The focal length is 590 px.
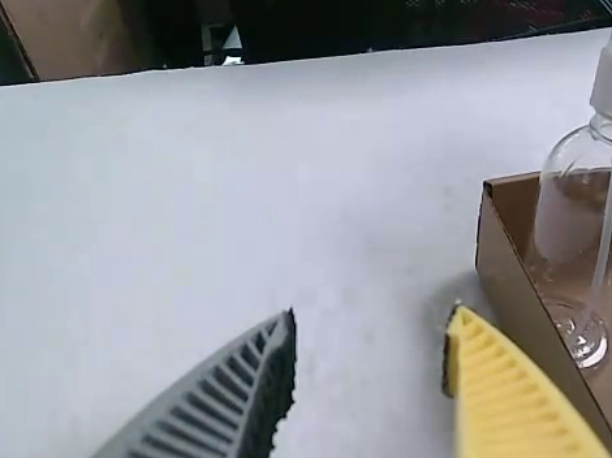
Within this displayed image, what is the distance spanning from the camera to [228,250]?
0.32 metres

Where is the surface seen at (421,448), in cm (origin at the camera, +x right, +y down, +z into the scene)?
(4.3, 8.2, 22.1)

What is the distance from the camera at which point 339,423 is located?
0.23 meters

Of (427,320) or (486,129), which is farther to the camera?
(486,129)

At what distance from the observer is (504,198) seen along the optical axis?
250 millimetres

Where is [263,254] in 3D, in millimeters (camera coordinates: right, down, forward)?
(-22, 13, 311)

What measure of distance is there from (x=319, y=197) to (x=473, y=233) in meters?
0.09

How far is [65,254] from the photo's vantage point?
0.33m

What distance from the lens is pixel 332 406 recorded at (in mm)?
239

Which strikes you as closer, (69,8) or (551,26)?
(551,26)

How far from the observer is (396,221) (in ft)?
1.04

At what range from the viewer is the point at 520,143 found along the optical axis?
354mm

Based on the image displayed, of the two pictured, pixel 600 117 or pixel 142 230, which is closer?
pixel 600 117

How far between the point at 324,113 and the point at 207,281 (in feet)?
0.54

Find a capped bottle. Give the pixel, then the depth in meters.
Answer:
(607, 204), 0.177 meters

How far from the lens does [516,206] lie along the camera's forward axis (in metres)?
0.25

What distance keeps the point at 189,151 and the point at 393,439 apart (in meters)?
0.24

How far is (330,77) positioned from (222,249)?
0.635ft
